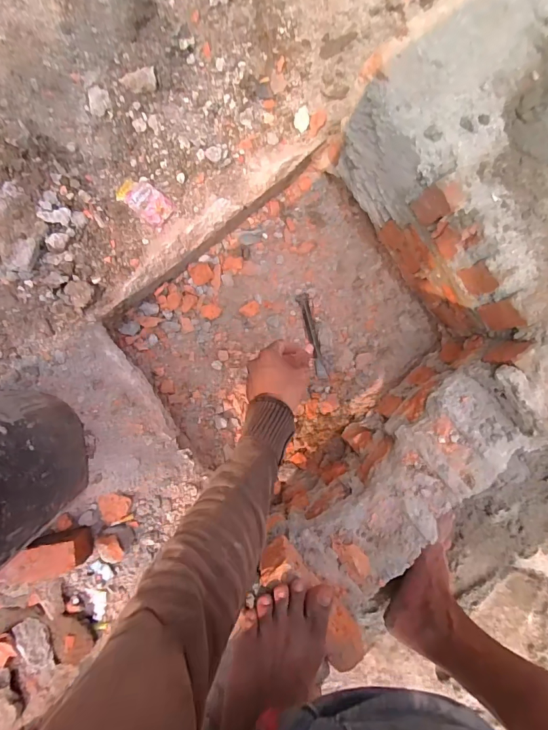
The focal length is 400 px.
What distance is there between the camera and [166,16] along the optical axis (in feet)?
1.952

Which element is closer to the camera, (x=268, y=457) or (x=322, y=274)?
(x=268, y=457)

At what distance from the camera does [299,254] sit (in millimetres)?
753

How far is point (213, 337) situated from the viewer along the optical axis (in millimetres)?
754

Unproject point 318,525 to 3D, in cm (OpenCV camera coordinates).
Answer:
(6.3, 22.8, 56.3)

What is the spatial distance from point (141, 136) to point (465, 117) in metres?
0.465

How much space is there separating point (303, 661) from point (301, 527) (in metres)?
0.156

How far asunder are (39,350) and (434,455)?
594 millimetres

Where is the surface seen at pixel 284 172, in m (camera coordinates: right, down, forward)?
(0.018, -0.323, 0.663)

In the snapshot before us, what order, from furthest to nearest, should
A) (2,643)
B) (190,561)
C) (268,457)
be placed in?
(2,643) → (268,457) → (190,561)

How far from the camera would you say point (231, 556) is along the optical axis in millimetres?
372

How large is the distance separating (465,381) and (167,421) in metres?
0.467

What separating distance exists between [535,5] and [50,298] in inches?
29.06

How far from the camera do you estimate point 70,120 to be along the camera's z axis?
590 millimetres

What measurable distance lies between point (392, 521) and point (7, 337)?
2.015ft

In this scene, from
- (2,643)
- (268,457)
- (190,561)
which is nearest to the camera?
(190,561)

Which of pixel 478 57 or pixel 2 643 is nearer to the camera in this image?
pixel 478 57

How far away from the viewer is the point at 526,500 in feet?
2.499

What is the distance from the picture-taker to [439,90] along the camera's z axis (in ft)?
1.530

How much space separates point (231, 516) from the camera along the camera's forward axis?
38.9 cm

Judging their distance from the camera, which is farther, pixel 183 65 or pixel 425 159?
pixel 183 65

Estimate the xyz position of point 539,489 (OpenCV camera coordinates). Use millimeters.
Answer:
(513, 240, 763)

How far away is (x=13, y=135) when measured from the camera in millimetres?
549
